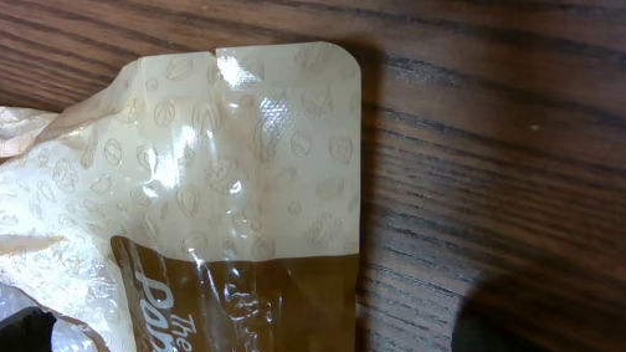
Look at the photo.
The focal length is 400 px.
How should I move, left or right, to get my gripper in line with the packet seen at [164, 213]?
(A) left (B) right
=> (A)
